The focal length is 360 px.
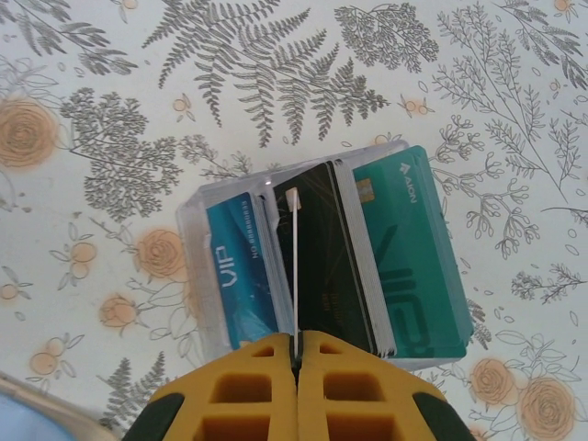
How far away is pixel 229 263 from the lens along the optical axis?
0.595 feet

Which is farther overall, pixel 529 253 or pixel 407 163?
pixel 529 253

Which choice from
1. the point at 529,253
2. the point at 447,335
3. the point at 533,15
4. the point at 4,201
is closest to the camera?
the point at 447,335

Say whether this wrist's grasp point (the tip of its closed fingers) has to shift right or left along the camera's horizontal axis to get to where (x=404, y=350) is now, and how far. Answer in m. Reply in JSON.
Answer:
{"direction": "right", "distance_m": 0.050}

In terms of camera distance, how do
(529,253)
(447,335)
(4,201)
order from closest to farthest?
(447,335) < (4,201) < (529,253)

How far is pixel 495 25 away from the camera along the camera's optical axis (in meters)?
0.261

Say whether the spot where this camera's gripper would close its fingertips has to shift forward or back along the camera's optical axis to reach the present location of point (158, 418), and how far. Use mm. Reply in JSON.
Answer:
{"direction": "back", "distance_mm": 37}

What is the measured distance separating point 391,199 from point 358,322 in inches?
2.25

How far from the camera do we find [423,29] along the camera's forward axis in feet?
0.827

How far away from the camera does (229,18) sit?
0.765ft

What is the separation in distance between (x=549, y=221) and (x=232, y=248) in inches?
8.51

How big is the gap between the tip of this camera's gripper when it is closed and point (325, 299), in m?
0.074

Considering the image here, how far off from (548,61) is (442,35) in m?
0.084

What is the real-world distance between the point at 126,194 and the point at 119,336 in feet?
0.263

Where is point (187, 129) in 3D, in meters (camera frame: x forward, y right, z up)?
(0.220, -0.065, 0.055)

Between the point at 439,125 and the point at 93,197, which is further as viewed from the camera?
the point at 439,125

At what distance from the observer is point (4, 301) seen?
19.3 cm

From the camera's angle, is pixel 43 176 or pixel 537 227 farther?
pixel 537 227

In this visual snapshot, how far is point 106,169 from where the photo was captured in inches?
8.27

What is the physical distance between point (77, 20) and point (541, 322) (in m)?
0.350

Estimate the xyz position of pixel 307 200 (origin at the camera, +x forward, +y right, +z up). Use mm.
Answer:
(168, 6, 9)

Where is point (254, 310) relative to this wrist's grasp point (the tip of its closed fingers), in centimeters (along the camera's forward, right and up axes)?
(7.8, -2.0, -0.9)

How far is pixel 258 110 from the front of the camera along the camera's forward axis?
22.8 cm

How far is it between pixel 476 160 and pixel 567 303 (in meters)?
0.113

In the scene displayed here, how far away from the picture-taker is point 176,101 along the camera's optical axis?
22.1 centimetres

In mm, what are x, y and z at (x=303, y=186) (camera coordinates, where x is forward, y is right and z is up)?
(170, 4, 16)

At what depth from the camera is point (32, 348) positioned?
192 mm
